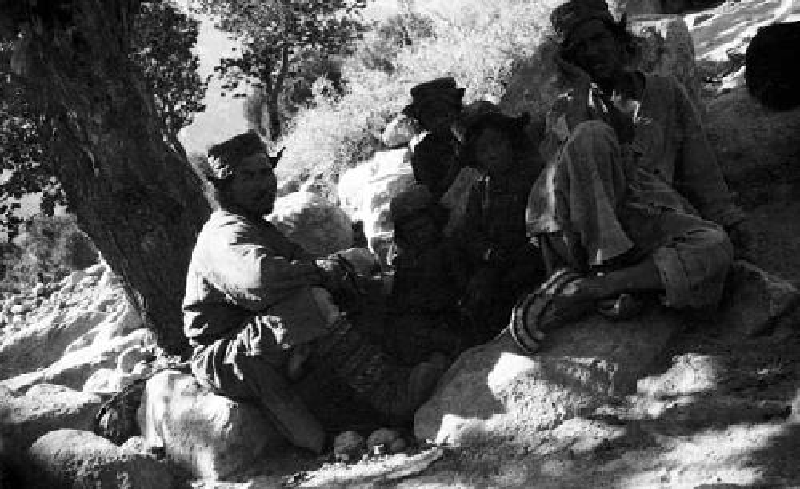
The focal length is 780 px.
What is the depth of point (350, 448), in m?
3.951
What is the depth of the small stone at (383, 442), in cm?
393.3
